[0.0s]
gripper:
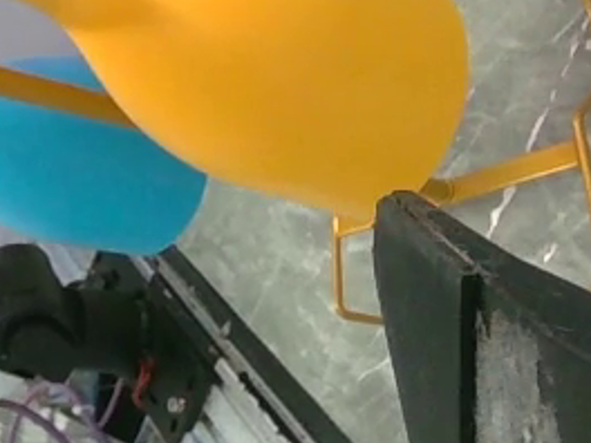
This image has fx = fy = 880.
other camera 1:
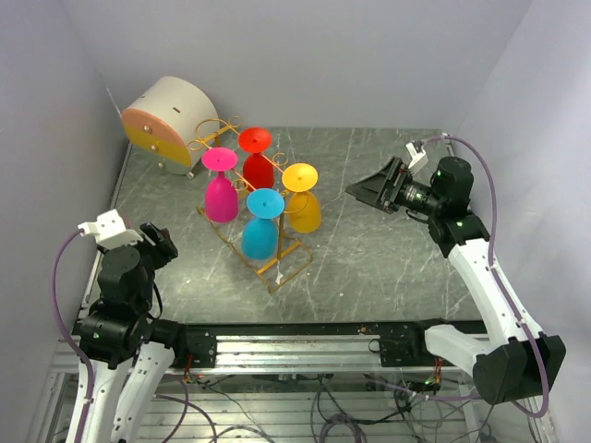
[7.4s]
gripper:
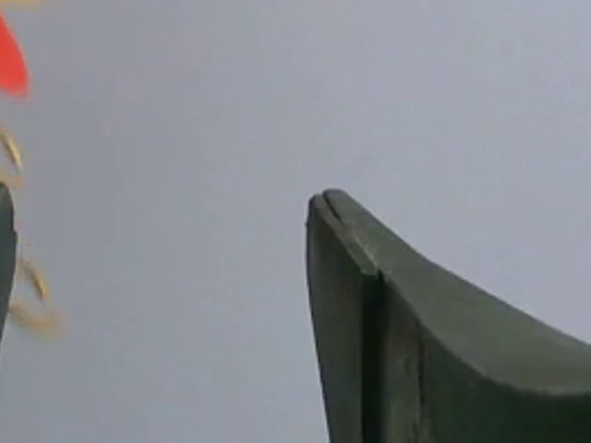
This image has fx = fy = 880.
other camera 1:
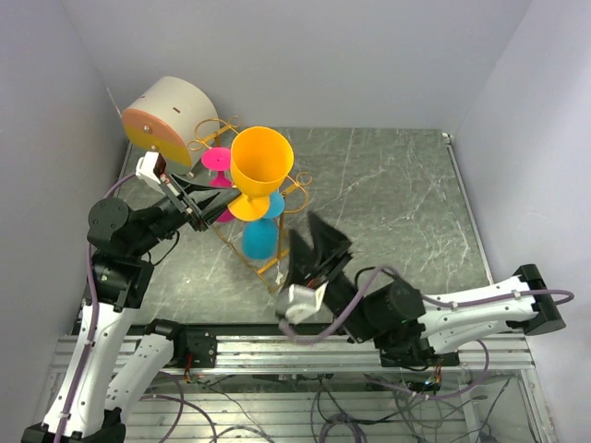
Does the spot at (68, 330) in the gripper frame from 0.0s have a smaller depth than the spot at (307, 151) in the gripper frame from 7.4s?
Yes
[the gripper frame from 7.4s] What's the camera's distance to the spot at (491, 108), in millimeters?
776
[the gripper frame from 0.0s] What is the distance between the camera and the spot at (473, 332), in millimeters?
101
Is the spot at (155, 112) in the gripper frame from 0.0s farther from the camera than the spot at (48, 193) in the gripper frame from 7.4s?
No
